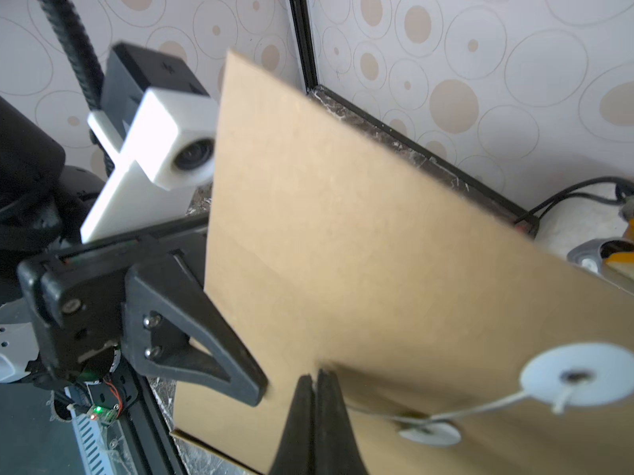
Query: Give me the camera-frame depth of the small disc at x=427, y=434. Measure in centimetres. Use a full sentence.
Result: The depth of the small disc at x=427, y=434 is 9.7cm.
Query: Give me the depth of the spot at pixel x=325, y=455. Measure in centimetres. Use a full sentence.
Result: The depth of the spot at pixel x=325, y=455 is 6.2cm.
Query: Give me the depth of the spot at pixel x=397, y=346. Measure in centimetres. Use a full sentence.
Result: The depth of the spot at pixel x=397, y=346 is 8.2cm.
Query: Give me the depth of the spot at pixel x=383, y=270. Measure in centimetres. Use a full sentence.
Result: The depth of the spot at pixel x=383, y=270 is 6.9cm.
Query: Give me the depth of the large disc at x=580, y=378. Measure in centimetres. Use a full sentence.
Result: The depth of the large disc at x=580, y=378 is 6.5cm.
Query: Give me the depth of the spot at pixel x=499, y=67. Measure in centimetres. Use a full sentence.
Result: The depth of the spot at pixel x=499, y=67 is 43.1cm.
